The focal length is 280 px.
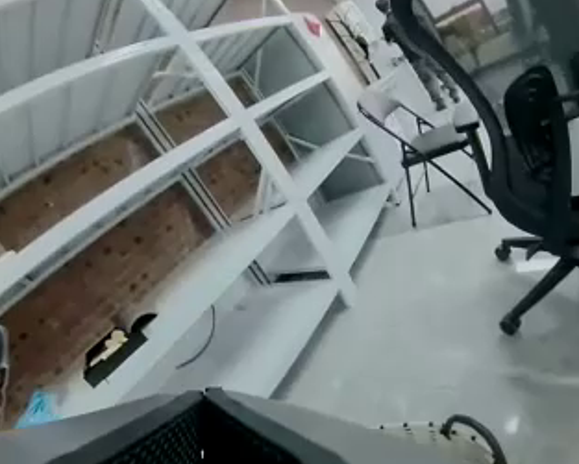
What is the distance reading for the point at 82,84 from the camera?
2.409 feet

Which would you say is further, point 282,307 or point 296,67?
point 296,67

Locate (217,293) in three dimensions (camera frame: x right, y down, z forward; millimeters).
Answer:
(-226, 197, 860)

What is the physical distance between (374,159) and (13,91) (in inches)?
75.97

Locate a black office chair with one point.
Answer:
[565,113]

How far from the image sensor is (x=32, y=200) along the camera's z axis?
3.024 ft

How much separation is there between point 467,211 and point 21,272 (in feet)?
6.30

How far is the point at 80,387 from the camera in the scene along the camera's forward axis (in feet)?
2.00

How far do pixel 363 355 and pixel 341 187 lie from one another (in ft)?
4.60

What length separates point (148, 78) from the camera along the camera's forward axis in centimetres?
108.2

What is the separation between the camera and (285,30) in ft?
5.59

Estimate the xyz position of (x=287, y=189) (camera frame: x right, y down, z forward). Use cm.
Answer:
(-0.5, -17.6, 117.3)

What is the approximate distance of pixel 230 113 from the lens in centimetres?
104.5

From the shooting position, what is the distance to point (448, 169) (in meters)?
2.03

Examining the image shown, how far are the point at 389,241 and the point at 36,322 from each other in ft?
6.21

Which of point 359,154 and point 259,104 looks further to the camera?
point 359,154

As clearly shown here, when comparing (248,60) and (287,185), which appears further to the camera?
(248,60)

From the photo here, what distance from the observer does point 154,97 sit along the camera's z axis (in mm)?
1337
